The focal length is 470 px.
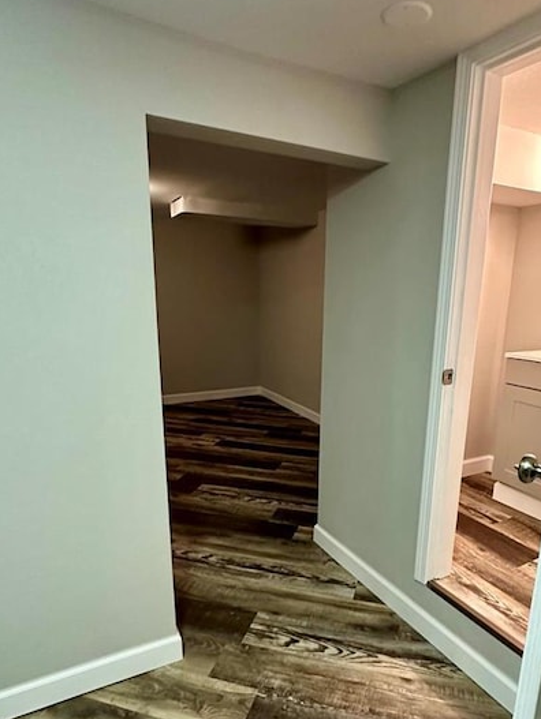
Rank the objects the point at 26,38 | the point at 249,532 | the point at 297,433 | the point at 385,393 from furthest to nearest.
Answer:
the point at 297,433 > the point at 249,532 > the point at 385,393 > the point at 26,38

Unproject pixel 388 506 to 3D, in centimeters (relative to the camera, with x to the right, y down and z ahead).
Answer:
(51, 65, 195)

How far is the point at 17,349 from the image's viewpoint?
4.58 ft

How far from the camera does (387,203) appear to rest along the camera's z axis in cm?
192

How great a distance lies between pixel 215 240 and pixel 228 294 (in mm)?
650

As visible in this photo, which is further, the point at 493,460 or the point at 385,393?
the point at 493,460

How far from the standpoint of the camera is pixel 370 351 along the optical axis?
205 cm

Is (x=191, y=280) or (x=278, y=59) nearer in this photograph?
(x=278, y=59)

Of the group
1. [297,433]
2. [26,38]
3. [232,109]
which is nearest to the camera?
[26,38]

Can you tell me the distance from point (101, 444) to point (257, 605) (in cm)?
105

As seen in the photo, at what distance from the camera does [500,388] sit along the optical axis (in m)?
2.92

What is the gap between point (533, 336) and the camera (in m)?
2.91

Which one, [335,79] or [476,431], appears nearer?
[335,79]

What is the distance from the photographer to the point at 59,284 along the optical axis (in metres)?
1.43

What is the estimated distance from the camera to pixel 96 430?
1.51 m

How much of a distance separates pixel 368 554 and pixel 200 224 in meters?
4.69

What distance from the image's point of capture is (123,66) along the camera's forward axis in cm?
146

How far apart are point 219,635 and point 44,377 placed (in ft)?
3.95

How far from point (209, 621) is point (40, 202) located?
164cm

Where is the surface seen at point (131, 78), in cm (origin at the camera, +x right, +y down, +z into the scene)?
(-38, -78, 147)

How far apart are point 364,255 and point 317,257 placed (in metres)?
3.09

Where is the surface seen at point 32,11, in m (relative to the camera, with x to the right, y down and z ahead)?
(-0.60, -0.87, 1.35)

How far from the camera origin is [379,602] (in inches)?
78.3
